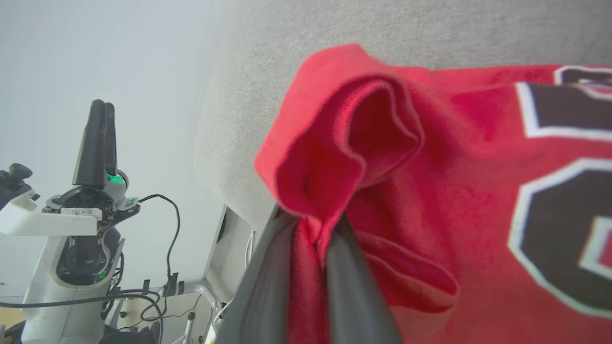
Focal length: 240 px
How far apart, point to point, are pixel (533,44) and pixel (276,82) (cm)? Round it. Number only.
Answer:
25
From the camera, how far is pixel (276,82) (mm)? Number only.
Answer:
307
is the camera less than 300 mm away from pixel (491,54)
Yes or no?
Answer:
yes
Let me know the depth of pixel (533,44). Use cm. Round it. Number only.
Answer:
12
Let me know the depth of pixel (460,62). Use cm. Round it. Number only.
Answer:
14
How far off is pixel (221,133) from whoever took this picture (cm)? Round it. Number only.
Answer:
44
